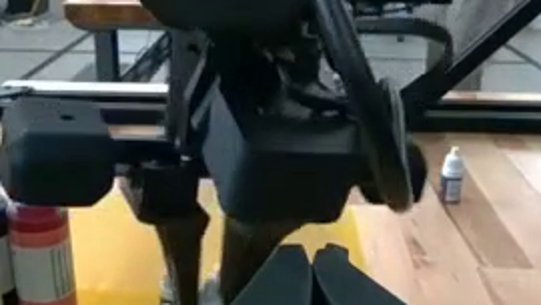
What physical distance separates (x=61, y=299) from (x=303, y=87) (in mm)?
224

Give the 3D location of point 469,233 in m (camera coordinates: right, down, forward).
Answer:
(0.159, 0.065, 0.521)

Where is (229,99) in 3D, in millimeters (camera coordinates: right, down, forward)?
(-15, -19, 236)

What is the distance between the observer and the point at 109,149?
25.5 cm

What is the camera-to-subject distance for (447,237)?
0.512 m

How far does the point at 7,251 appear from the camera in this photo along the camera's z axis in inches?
14.43

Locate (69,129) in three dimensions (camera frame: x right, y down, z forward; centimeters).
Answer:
(-7.9, -0.9, 25.1)

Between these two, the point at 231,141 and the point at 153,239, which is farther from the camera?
the point at 153,239

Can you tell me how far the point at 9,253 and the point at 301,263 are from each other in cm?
31.8

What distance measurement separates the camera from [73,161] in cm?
24.5

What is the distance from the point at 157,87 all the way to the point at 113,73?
1.041m

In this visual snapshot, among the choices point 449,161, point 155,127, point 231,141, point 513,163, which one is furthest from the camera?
point 155,127

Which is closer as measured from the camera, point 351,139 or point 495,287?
point 351,139

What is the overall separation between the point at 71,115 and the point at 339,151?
0.398 ft

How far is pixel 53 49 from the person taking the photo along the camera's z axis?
153.31 inches

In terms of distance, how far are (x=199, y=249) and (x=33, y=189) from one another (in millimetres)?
79

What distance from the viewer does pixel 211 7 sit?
0.190 meters

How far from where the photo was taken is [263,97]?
9.42 inches

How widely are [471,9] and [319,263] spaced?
1.760 m

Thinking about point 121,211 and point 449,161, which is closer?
point 121,211

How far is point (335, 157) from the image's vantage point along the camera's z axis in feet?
0.731

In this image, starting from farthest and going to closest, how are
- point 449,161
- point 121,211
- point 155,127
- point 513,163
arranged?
point 155,127 > point 513,163 > point 449,161 > point 121,211

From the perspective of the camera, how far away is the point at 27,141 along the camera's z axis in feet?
0.779
